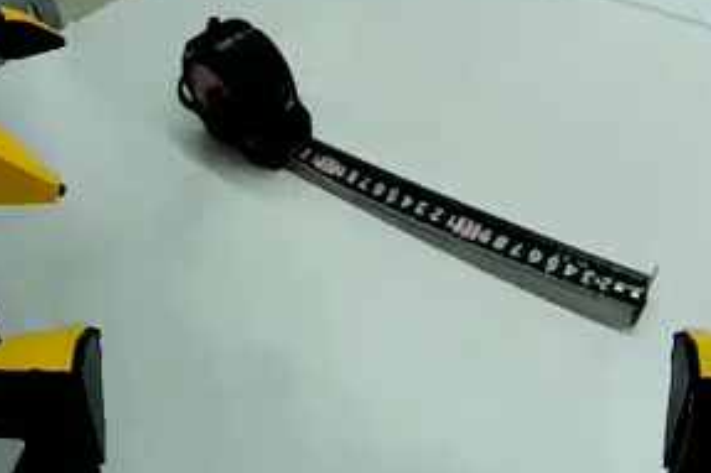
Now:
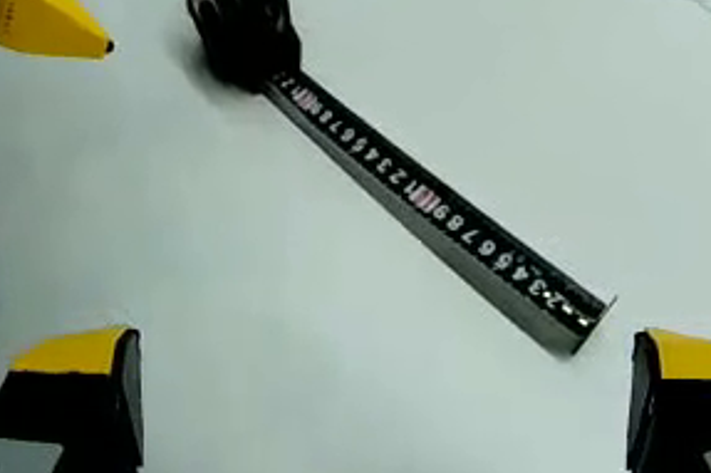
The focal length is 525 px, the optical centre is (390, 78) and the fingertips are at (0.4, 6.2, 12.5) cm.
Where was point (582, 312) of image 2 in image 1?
[633, 286]
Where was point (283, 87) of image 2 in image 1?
[303, 158]
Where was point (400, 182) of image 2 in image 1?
[440, 219]
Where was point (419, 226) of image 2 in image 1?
[468, 253]
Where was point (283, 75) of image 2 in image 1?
[299, 147]
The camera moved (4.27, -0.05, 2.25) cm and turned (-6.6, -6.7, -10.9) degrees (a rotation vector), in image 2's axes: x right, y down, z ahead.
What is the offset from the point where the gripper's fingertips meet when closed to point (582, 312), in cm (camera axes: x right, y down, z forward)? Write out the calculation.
Match in image 1: (633, 286)
Lens distortion: too large to triangulate
Estimated depth ≈ 19.7 cm
Right of the camera ≈ 8.1 cm
Down from the camera ≈ 9.9 cm
From the fingertips = (right, down, depth) - fingertips = (8.1, 9.9, 19.7) - (0.4, 6.2, 12.5) = (7.7, 3.7, 7.2) cm
Between the fingers? no
